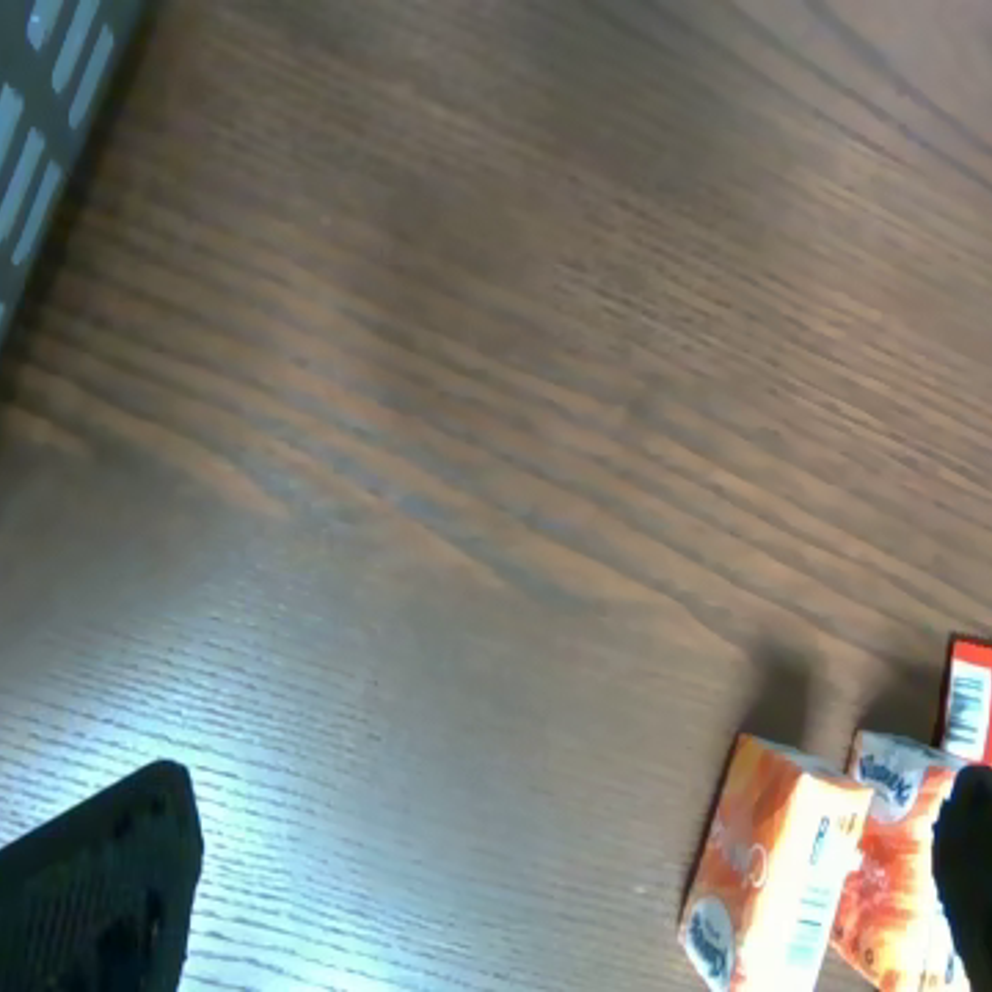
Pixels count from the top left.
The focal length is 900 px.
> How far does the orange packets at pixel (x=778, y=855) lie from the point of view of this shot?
10.2 in
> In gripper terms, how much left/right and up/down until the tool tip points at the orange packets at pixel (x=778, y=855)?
Right 2.5 in / down 5.3 in
